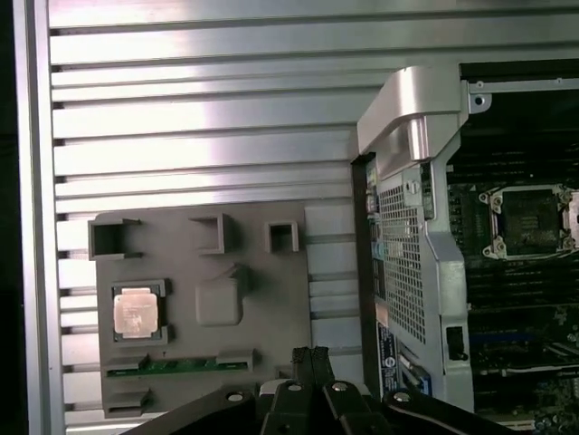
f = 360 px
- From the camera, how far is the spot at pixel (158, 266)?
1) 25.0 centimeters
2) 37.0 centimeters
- 2
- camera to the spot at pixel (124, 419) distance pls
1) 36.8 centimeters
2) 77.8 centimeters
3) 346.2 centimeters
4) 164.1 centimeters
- 1
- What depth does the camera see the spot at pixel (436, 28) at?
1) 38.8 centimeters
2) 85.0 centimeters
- 1
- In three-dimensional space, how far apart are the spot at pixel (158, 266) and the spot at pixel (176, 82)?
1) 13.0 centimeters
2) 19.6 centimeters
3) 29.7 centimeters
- 2
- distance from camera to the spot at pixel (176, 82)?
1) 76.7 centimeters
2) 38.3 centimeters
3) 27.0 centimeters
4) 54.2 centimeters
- 2
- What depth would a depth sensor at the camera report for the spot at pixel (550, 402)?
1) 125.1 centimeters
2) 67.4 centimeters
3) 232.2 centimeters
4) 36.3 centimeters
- 4
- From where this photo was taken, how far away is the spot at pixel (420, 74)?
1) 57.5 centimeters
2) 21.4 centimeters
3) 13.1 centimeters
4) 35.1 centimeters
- 2
